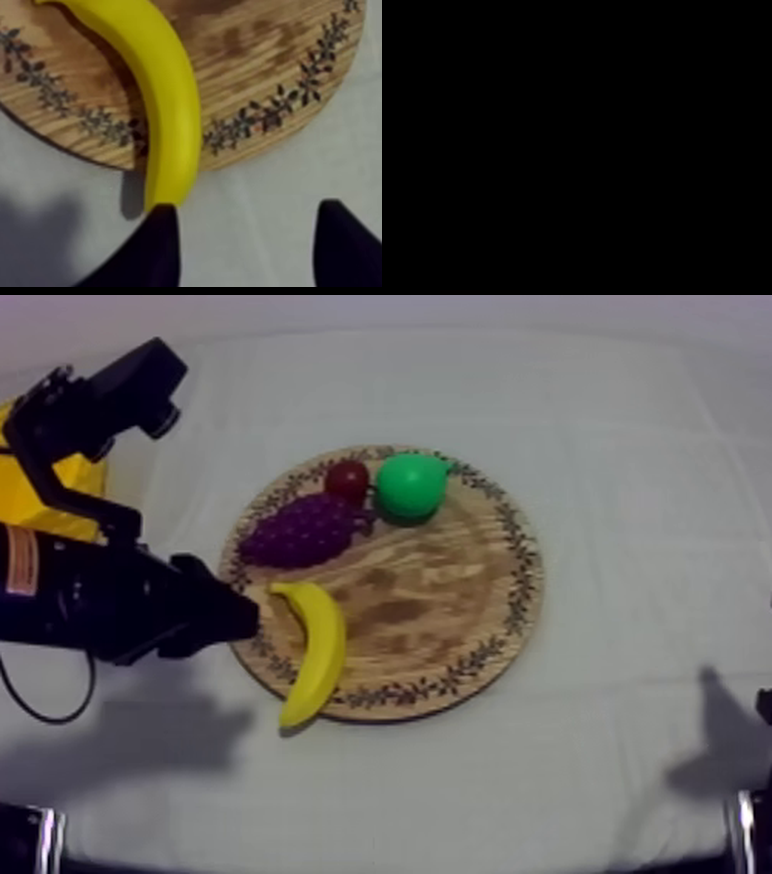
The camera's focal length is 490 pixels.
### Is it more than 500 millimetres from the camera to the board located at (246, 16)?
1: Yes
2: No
2

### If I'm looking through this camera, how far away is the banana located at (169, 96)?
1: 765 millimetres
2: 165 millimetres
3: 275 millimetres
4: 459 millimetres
3

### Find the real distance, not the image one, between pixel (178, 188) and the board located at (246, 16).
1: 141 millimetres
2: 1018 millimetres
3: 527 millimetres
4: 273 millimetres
1

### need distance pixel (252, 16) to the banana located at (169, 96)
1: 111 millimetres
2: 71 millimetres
1

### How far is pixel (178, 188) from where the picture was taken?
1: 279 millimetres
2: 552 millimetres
1

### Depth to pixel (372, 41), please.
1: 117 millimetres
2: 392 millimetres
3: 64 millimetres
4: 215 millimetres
2

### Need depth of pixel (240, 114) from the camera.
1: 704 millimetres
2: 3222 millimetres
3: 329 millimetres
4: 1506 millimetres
3

